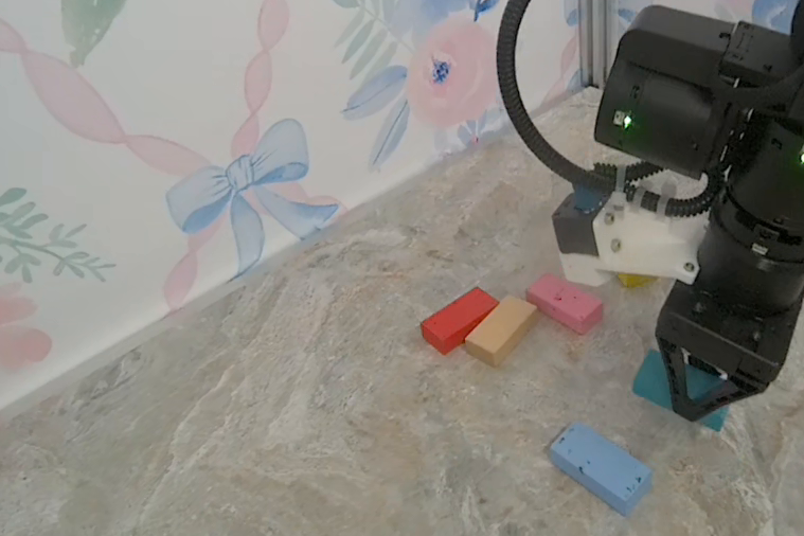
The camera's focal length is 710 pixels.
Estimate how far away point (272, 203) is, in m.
0.697
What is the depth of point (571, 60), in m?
0.990
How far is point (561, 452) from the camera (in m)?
0.457
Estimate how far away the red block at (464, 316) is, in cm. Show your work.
True span ≈ 6.3 cm
Edges: (428, 342), (492, 298)
Span in the image = √((492 - 428)² + (342 - 298)²) = 78 px
Distance = focal length · true span / span in the image = 710 · 6.3 / 78 = 57.3 cm
